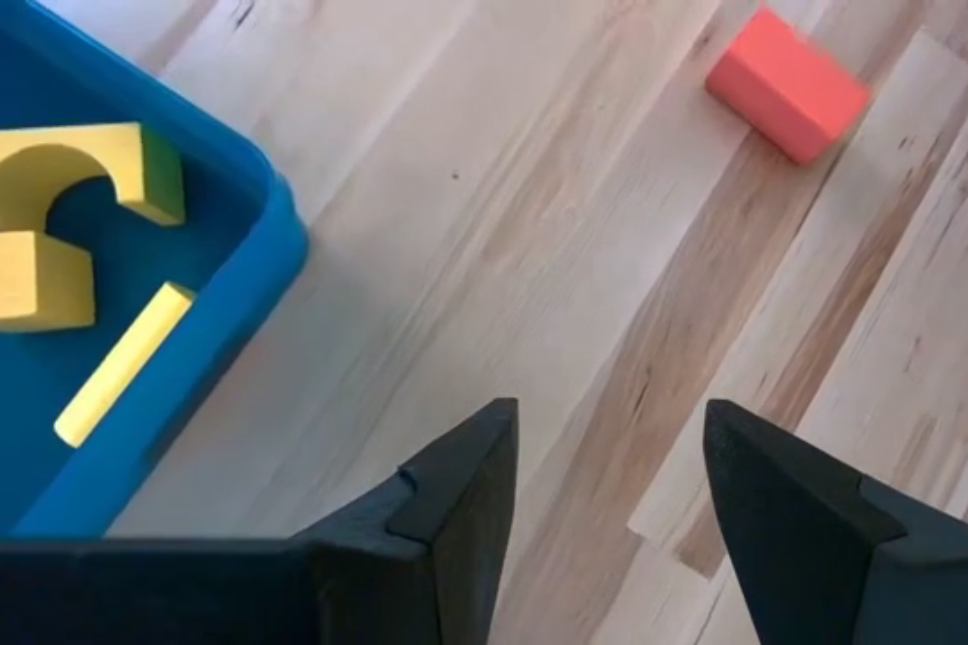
Are both of these false from the camera's view: 'the red-orange block seen at (777, 79) is right of the gripper' and 'the gripper is left of the red-orange block seen at (777, 79)'? Answer: no
Turned a quarter turn clockwise, would the yellow block seen at (40, 269) sit above the red-orange block seen at (777, 79) in the picture? Answer: yes
